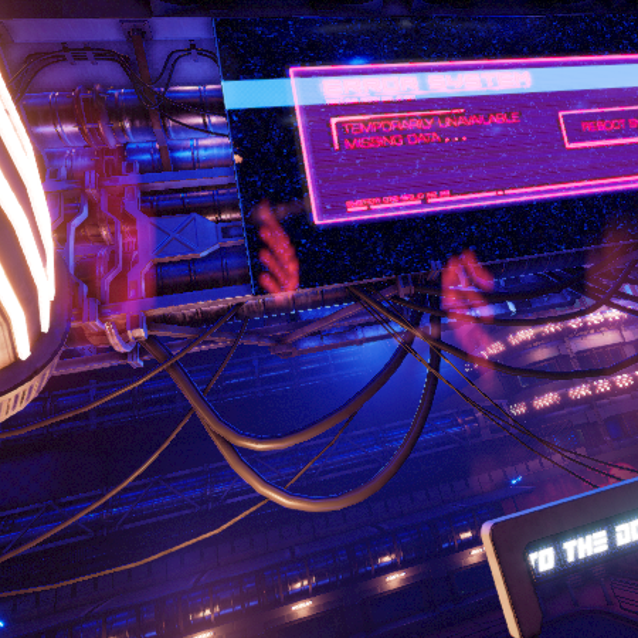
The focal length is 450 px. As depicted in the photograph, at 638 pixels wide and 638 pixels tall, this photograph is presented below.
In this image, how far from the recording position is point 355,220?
689 centimetres

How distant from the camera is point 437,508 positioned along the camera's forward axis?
25.1 metres

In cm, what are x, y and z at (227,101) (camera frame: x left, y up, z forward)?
(136, 331, 675)

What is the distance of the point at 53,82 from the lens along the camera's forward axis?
783 centimetres

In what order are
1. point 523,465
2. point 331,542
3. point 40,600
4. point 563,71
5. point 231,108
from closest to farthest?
point 231,108
point 563,71
point 331,542
point 40,600
point 523,465

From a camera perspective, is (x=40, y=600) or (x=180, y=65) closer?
(x=180, y=65)

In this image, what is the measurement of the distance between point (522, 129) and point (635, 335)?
32146mm

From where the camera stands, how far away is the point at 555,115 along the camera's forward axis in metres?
7.42

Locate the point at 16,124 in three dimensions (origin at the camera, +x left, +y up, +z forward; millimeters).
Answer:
(957, 629, 1495)

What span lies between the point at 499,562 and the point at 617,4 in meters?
9.97

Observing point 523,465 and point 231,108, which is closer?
point 231,108

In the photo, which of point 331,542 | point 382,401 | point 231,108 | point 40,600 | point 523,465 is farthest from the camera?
point 382,401

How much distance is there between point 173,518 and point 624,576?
2468 centimetres

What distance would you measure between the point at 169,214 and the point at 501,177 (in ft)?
18.3

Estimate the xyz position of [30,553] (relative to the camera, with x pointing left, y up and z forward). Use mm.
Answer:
(14399, -11697, 25603)

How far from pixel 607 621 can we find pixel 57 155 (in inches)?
1067

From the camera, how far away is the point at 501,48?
736 centimetres

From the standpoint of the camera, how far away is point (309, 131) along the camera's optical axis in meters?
6.88

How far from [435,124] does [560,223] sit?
273cm

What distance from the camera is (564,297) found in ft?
32.8

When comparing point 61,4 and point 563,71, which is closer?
point 61,4

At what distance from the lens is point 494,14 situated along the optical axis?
24.2ft

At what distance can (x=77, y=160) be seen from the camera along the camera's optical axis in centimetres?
835
